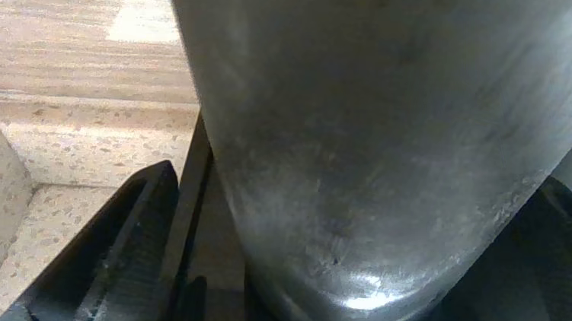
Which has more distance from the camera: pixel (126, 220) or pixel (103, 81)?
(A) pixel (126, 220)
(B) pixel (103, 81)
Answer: B
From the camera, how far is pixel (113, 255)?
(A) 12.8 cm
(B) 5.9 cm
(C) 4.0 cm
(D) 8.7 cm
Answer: D
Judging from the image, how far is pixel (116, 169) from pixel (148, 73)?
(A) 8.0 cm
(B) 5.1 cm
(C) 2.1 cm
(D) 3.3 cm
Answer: B
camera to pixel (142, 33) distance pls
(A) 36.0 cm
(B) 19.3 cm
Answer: B
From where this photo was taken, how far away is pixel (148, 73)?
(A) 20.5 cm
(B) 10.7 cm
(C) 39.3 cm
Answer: A
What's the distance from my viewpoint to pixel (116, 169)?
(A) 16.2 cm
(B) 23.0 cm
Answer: B
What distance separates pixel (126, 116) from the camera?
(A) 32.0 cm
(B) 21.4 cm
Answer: B
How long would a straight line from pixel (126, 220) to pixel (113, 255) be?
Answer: 1.0 cm
